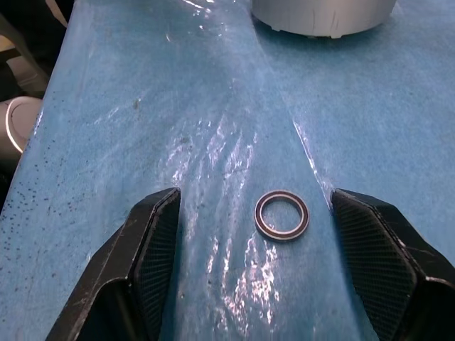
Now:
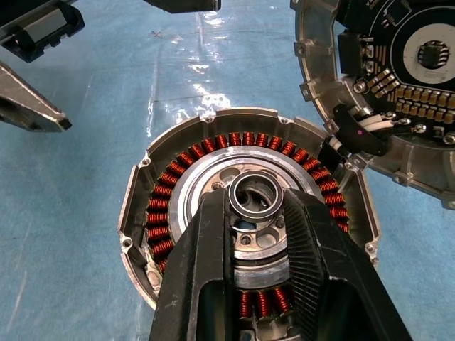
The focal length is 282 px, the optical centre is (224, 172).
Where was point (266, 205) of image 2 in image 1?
out of view
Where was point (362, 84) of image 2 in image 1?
out of view
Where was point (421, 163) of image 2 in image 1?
out of view
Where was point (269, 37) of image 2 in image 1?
out of view
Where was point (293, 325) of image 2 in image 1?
on the gripper
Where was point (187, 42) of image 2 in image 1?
out of view
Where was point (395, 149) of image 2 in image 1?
out of view
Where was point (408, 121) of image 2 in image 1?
out of view
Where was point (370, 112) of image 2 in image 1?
out of view
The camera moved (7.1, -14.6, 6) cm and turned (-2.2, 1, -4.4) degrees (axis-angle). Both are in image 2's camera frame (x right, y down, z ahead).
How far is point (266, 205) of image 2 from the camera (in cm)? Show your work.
Same point in image 1: out of view, so can't triangulate
Depth ≈ 10.4 cm
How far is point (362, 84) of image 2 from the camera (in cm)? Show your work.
Same point in image 1: out of view, so can't triangulate
Depth ≈ 9.4 cm
